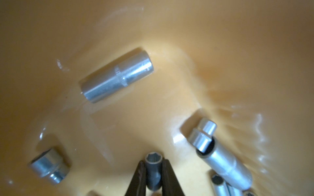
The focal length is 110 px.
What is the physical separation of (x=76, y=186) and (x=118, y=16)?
0.430 feet

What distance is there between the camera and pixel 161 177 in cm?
8.3

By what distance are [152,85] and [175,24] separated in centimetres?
4.2

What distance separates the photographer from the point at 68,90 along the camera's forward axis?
83mm

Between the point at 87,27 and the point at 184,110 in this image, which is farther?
the point at 184,110

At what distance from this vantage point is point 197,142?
3.39 inches

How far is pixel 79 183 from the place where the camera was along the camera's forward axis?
0.313ft

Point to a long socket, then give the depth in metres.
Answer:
(117, 74), 0.073 metres

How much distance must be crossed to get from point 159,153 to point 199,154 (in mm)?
34

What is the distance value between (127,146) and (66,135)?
4.8 cm

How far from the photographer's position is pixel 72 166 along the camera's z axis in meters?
0.092

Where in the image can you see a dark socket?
(153, 171)

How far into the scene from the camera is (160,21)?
0.236 feet

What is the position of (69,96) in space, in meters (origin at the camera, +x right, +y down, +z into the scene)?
(-0.065, -0.003, 0.083)

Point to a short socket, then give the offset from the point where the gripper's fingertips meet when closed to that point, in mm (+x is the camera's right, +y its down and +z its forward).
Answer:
[49, 167], offset (-77, -5, -15)

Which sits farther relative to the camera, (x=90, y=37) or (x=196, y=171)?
(x=196, y=171)

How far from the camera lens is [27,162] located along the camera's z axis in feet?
0.267

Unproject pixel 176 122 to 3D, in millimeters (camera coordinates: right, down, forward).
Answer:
(18, 18, 94)

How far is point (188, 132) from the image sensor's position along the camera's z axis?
0.097m
